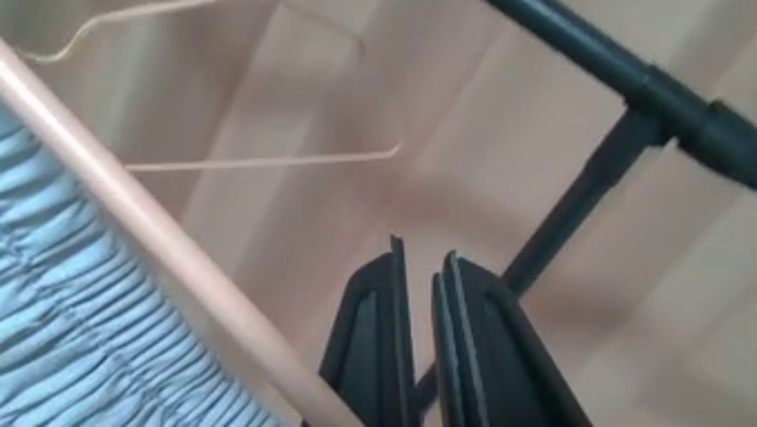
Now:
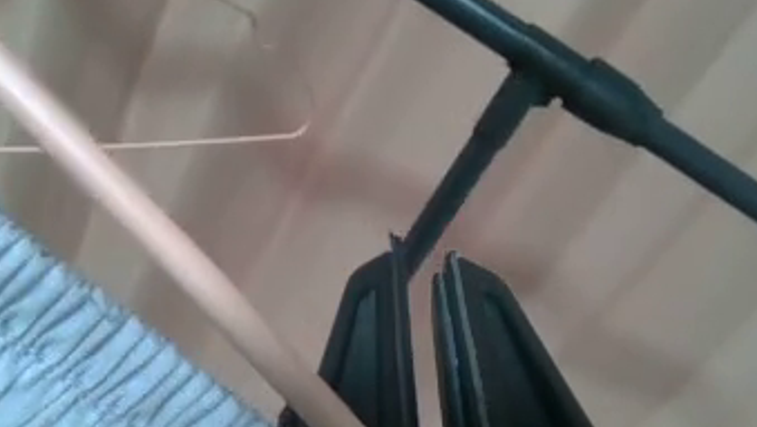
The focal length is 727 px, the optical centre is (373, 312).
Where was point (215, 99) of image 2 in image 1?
[311, 118]
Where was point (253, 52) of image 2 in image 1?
[352, 73]
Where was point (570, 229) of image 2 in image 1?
[659, 267]
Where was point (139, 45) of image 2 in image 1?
[241, 61]
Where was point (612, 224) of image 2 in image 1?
[704, 265]
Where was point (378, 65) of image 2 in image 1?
[475, 93]
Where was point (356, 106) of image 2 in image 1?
[450, 131]
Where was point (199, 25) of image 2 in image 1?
[301, 45]
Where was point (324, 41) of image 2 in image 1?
[424, 66]
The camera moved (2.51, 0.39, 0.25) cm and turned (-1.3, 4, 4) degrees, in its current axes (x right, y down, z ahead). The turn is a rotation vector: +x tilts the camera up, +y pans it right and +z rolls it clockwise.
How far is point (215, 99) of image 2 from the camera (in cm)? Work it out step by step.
In image 1: (311, 118)
Lens distortion: small
Without the rotation = (311, 118) rotated by (1.3, -4, -4) degrees = (245, 105)
Disparity in x = 245 − 215 = 30 px
Pixels from centre = 245 − 373 = -128 px
Depth = (focal length × move right − pixels from centre × move ahead) ÷ disparity = (727 × 2.51 − (-128) × 0.25) ÷ 30 = (1824.77 − (-32)) ÷ 30 = 1856.77 ÷ 30 = 61.9 cm
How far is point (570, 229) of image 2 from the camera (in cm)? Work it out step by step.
In image 1: (659, 267)
Lens distortion: small
Without the rotation = (659, 267) rotated by (1.3, -4, -4) degrees = (598, 234)
Disparity in x = 598 − 570 = 28 px
Pixels from centre = 598 − 373 = 225 px
Depth = (focal length × move right − pixels from centre × move ahead) ÷ disparity = (727 × 2.51 − 225 × 0.25) ÷ 28 = (1824.77 − 56.25) ÷ 28 = 1768.52 ÷ 28 = 63.2 cm
